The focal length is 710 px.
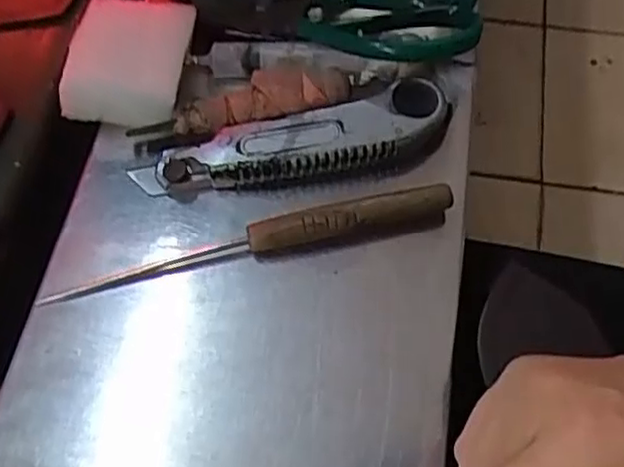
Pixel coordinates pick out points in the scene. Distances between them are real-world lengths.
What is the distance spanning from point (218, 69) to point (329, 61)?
62mm

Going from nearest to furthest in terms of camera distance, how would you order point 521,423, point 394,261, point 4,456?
1. point 521,423
2. point 4,456
3. point 394,261

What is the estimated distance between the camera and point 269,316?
1.087 ft

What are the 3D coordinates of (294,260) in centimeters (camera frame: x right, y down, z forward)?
(-0.9, 1.3, 34.6)

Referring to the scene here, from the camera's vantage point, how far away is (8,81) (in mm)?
427

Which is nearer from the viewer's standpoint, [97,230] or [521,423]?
[521,423]

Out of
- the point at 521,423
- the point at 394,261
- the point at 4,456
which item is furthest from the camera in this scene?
the point at 394,261

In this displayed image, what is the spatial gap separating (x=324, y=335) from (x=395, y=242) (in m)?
0.06

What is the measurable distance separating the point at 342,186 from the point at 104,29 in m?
0.15

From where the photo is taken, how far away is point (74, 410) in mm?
312

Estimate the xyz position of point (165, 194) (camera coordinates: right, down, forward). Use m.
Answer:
(-0.075, -0.020, 0.364)

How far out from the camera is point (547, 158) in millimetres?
1331

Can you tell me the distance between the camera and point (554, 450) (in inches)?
7.83

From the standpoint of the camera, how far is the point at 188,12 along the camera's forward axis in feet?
1.29

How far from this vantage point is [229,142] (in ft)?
1.18

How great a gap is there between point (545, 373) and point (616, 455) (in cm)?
3.5

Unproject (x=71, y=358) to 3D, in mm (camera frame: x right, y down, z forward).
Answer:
(-110, 57, 323)

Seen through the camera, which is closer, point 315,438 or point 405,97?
point 315,438

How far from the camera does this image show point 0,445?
30.4 centimetres

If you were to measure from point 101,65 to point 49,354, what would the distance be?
0.508 ft

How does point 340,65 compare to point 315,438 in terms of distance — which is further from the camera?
point 340,65

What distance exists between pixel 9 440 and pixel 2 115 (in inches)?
7.90

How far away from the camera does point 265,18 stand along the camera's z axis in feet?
1.36
